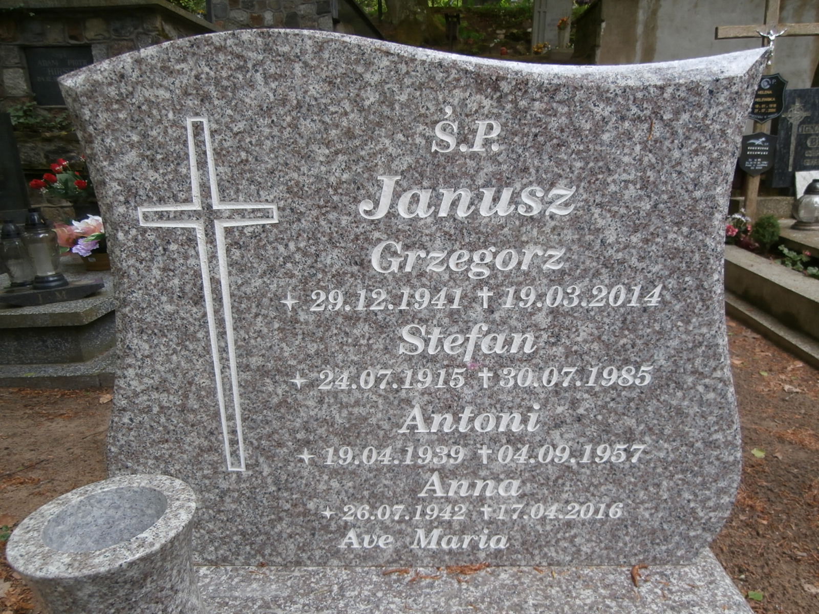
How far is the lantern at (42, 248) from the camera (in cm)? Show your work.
Edge pixels: (36, 208), (50, 288)
Real size ≈ 30.9 cm
Size in pixels = √((50 − 36)² + (288 − 208)²) = 81 px
Focal length ≈ 570 px
Depth = focal length × real size / size in pixels = 570 × 30.9 / 81 = 217.4 cm
